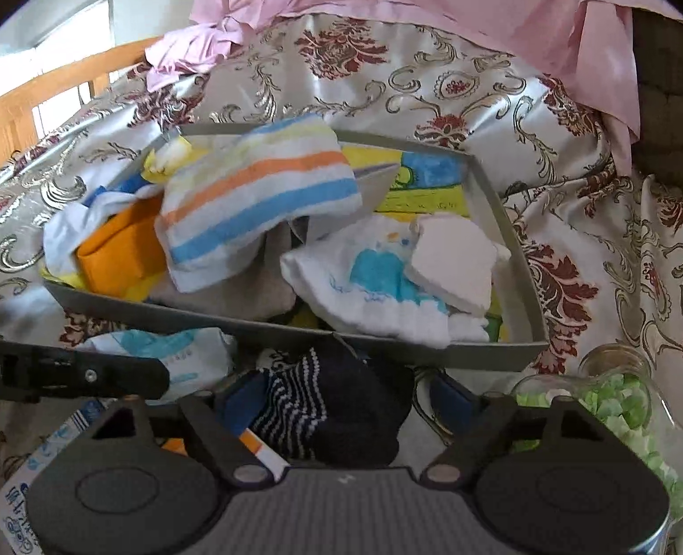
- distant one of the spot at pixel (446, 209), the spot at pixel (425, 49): the spot at pixel (425, 49)
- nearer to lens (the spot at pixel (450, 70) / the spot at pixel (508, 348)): the spot at pixel (508, 348)
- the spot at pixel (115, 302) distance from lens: 16.9 cm
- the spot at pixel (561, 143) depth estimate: 34.5 cm
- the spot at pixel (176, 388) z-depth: 13.5 cm
